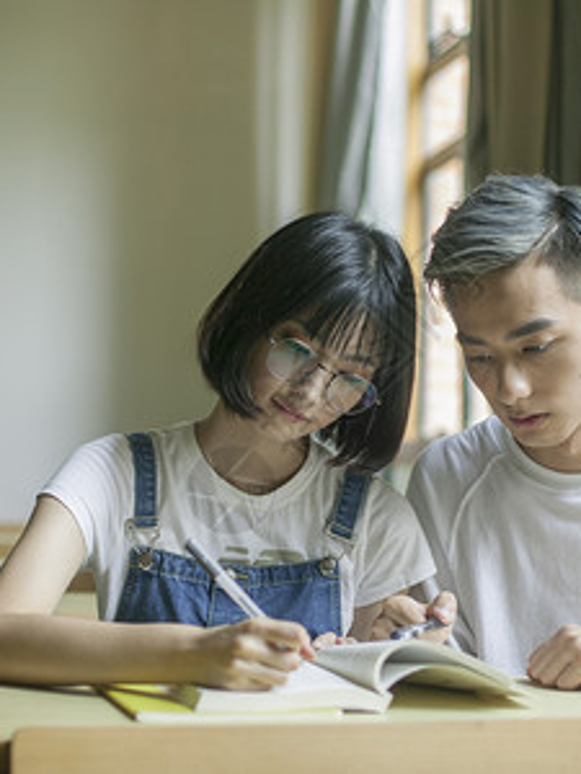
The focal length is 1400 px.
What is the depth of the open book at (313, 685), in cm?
129.7
